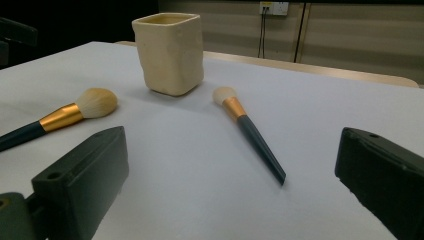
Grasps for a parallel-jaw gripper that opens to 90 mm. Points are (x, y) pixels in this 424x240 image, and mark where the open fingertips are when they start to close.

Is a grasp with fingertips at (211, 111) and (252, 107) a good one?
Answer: Yes

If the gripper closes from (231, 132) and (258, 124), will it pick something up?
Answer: Yes

